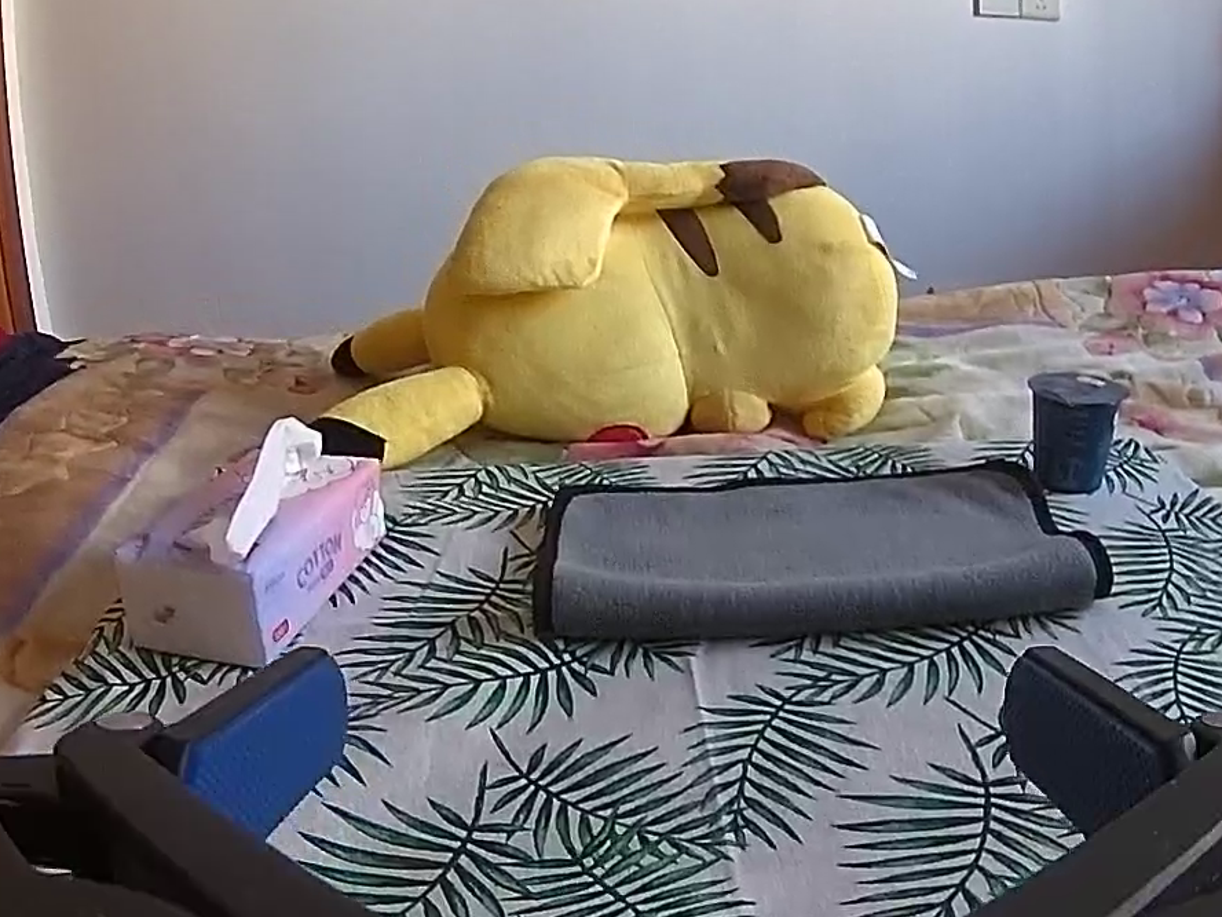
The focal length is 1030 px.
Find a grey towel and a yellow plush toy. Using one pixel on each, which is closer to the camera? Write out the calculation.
Grey towel: pixel (807, 556), depth ≈ 53.8 cm
Yellow plush toy: pixel (654, 295), depth ≈ 78.8 cm
Comparison: 53.8 < 78.8
Closer to the camera: grey towel
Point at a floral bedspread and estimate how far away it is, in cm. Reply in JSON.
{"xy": [26, 500], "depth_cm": 61.1}
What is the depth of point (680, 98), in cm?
171.4
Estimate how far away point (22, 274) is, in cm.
165.5
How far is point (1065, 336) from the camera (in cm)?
101.6
